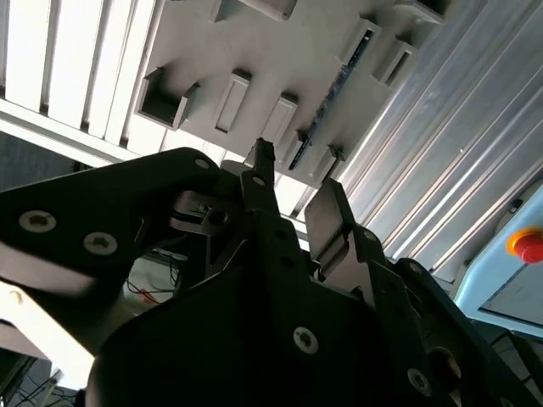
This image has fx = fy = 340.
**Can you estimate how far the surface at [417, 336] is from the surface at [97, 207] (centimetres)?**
About 8.3 cm

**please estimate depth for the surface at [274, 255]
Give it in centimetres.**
About 8.5 cm

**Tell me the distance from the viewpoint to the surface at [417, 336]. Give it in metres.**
About 0.083 m

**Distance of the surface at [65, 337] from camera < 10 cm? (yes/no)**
Yes

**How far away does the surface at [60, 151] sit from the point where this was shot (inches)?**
About 13.8 in

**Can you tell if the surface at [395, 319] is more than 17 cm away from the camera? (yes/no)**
No

